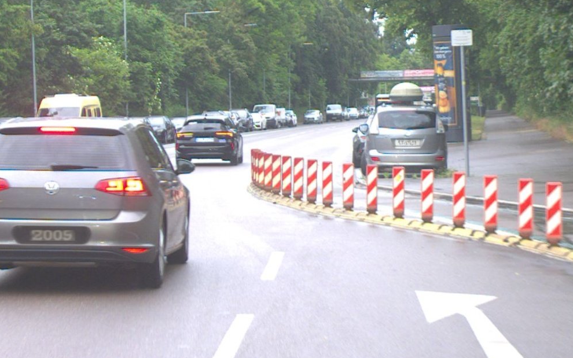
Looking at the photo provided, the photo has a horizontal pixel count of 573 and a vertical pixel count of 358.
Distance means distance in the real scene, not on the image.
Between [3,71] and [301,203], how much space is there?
4620 centimetres

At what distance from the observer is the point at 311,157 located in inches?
1177

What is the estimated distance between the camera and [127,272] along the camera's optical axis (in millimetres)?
15451

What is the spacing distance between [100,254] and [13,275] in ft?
2.41

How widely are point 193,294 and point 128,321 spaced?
2.15m

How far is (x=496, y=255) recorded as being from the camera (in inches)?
830

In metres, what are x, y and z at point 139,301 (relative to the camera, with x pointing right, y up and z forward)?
(-1.19, -0.98, 16.04)

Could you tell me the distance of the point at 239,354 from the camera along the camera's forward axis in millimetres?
12730

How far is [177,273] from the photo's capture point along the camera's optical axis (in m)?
18.5

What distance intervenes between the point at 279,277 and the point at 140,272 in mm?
2976

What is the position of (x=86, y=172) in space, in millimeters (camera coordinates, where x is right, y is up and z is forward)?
(-1547, 47, 15319)

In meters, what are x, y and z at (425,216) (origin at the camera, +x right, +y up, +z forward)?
(1.94, -0.51, 27.62)

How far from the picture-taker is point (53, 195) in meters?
15.4

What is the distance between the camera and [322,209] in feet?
94.9

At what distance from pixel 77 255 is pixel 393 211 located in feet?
36.5

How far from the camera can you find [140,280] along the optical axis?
51.6 feet

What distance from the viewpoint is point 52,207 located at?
15348 mm

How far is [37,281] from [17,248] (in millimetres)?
325
